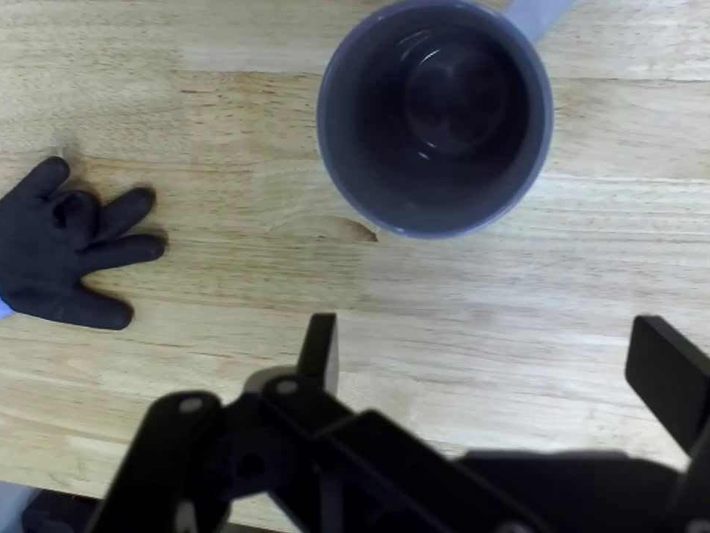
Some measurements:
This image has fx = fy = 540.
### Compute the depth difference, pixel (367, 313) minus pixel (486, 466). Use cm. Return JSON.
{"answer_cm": 27.9}

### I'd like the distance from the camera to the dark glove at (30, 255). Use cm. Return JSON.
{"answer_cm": 40.3}

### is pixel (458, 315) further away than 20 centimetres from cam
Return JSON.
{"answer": true}

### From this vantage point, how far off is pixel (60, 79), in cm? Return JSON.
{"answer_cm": 36.5}

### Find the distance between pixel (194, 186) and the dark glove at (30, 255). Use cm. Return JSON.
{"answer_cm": 13.8}

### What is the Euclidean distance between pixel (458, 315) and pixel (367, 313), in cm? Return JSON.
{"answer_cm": 6.1}

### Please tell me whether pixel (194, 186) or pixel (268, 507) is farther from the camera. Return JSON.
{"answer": "pixel (268, 507)"}

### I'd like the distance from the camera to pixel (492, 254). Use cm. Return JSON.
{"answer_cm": 33.3}

